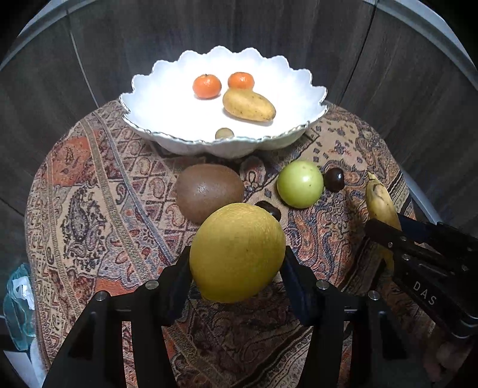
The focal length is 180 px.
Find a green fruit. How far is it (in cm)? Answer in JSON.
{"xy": [301, 179], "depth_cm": 16.2}
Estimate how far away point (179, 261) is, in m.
0.092
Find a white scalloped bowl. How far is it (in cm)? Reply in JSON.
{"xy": [166, 113], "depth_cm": 23.9}
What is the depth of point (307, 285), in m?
0.074
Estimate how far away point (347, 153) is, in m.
0.229
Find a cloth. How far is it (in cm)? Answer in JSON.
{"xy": [105, 224], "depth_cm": 16.7}
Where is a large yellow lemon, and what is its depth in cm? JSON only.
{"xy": [238, 248], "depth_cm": 8.6}
